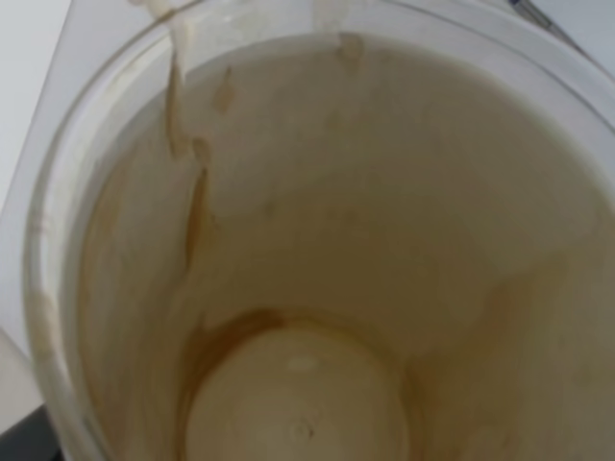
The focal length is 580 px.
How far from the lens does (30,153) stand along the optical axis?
10.94 inches

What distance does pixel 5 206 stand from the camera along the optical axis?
0.299 metres

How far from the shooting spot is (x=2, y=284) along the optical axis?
371 millimetres

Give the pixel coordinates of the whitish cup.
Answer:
(317, 270)

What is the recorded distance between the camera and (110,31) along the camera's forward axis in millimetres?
250

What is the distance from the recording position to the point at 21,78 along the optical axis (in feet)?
0.756

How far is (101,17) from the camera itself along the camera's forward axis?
0.783 ft

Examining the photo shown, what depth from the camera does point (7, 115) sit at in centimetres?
24.2

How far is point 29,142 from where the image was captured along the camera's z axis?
0.886ft
